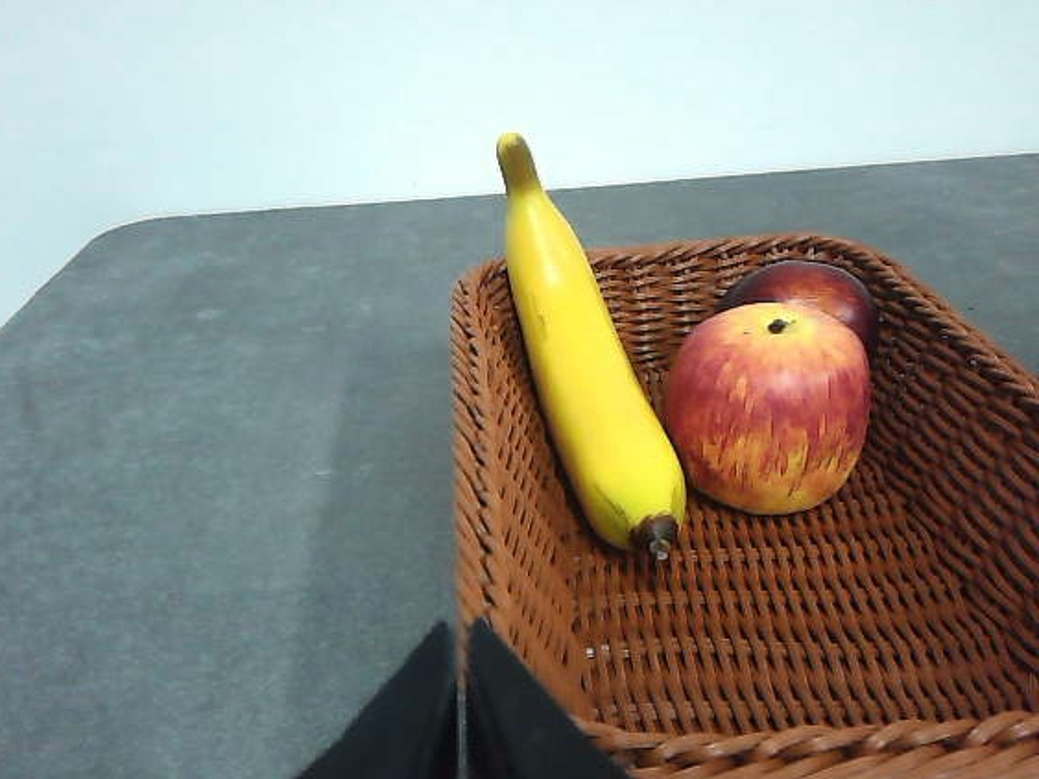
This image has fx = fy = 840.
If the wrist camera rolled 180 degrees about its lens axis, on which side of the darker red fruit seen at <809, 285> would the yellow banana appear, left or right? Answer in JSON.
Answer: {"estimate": "right"}
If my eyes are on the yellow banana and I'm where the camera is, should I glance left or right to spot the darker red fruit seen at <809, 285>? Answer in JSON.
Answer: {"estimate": "right"}
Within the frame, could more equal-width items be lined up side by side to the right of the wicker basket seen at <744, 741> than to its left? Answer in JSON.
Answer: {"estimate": "no"}
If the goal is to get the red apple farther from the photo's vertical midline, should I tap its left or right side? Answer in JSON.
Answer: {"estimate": "left"}
